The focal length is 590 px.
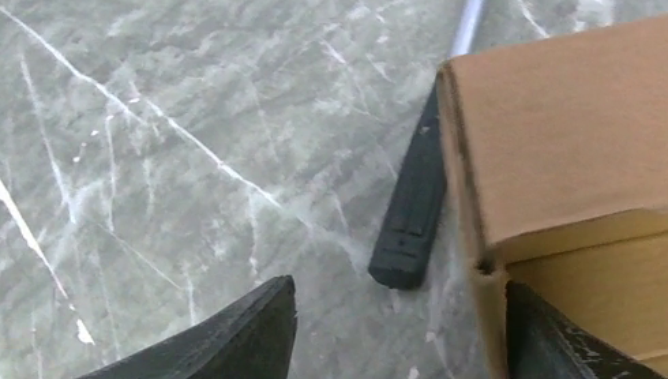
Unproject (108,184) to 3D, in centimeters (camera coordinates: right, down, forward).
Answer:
(-8.8, -0.1, 25.0)

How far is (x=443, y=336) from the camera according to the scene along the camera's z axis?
0.606 feet

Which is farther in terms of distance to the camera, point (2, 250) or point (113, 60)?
point (113, 60)

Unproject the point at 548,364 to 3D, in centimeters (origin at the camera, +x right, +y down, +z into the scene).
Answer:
(3.5, 2.9, 9.1)

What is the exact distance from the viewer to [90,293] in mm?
229

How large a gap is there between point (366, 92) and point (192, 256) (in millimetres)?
91

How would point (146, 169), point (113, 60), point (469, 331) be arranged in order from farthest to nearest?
point (113, 60) → point (146, 169) → point (469, 331)

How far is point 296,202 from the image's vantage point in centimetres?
22.2

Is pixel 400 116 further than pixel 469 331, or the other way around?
pixel 400 116

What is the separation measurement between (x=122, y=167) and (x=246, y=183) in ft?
0.182

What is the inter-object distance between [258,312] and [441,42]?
158 millimetres

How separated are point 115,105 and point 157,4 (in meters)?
0.056

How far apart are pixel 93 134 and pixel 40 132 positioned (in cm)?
2.6

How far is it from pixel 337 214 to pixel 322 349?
0.049 meters

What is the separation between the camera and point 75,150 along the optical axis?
263 mm

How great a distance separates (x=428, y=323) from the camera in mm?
188

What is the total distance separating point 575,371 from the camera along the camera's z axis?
81 millimetres

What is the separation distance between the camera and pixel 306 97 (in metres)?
0.243

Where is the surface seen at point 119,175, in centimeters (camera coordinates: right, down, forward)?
(-8.4, -0.5, 25.1)

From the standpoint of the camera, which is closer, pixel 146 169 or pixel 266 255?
pixel 266 255

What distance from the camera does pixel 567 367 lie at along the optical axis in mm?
83

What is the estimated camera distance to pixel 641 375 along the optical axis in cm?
8.0

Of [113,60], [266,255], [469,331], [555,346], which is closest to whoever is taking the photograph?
[555,346]
